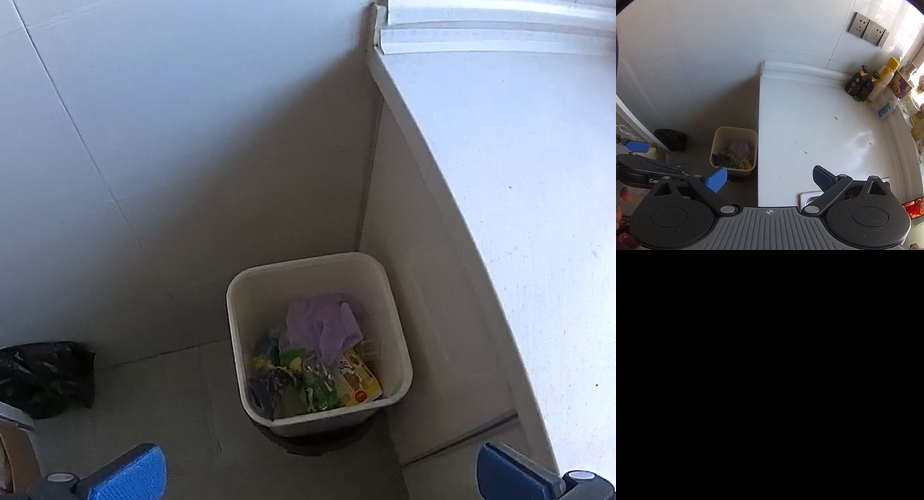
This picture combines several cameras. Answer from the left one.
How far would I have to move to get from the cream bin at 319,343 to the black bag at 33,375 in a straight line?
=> approx. 698mm
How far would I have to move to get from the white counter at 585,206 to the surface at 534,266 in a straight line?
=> approx. 99mm
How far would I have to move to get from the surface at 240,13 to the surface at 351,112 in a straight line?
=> approx. 210mm
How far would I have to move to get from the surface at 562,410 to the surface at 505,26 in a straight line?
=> approx. 423mm
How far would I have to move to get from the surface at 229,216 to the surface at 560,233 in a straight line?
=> approx. 485mm
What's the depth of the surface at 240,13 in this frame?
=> approx. 433mm
